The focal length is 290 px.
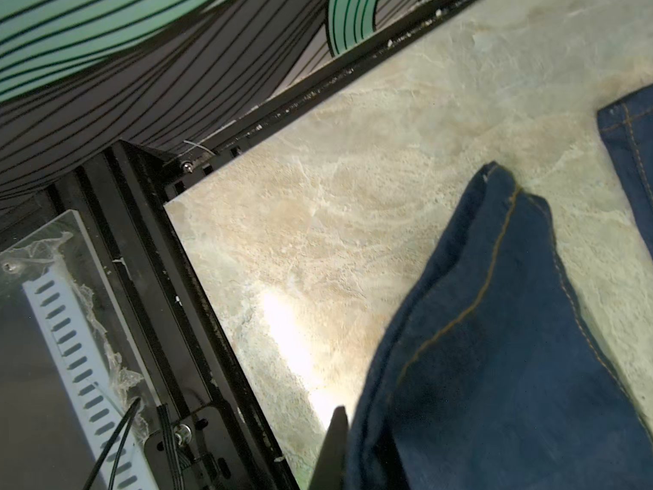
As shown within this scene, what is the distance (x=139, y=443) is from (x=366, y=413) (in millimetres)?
243

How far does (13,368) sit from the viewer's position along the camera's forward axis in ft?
0.87

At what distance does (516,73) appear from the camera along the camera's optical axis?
21.0 centimetres

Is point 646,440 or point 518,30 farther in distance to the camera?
point 518,30

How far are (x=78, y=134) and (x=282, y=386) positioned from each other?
0.24 metres

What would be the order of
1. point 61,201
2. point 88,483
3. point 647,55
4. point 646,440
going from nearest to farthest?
point 646,440 → point 647,55 → point 88,483 → point 61,201

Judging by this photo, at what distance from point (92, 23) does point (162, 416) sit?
0.24 metres

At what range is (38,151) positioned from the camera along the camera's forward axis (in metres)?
0.24

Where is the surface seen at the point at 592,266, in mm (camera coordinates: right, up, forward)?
(194, -14, 191)

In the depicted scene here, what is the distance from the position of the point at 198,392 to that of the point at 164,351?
0.138 feet

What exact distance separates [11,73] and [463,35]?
295 millimetres

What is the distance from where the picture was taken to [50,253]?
0.26m

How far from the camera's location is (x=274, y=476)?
0.22 m

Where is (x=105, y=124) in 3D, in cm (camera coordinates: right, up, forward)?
(-16.9, 8.6, 24.5)

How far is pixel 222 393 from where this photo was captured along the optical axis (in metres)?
0.23

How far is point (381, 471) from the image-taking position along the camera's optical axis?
0.209ft

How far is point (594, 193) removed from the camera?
19.5cm

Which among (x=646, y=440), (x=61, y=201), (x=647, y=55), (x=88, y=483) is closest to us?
(x=646, y=440)

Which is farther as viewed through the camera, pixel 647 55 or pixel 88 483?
pixel 88 483

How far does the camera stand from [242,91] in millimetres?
275

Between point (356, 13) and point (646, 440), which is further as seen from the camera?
point (356, 13)

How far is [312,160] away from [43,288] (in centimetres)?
24.6

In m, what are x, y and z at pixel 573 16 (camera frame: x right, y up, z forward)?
(0.186, 0.160, 0.205)
